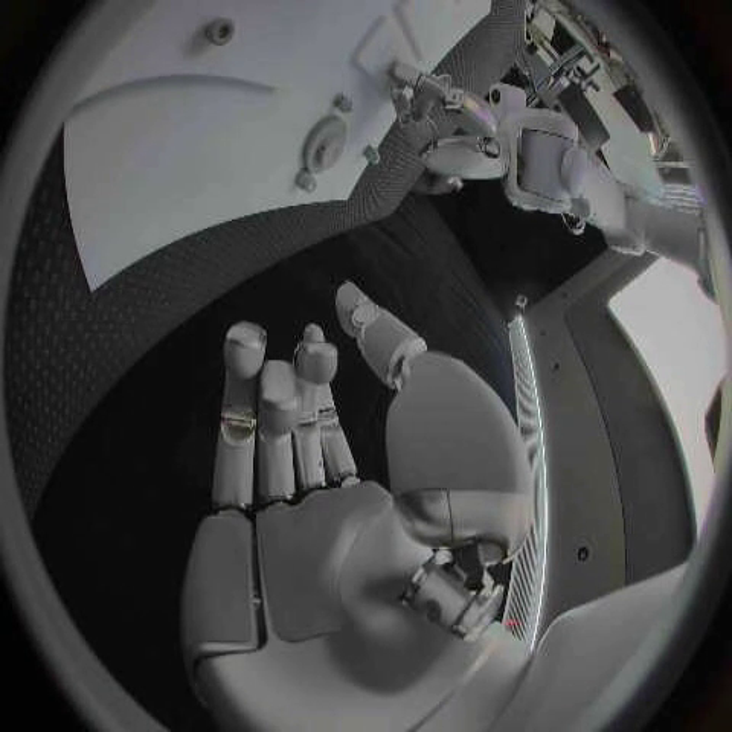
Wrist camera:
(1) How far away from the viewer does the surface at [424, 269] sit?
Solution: 1528 millimeters
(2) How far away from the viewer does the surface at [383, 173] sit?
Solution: 379 millimeters
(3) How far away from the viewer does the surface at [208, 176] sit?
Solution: 108 millimeters
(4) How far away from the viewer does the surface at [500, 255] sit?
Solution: 2390 millimeters
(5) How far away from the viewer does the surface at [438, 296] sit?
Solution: 1532 millimeters
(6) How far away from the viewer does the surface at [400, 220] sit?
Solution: 1531 millimeters
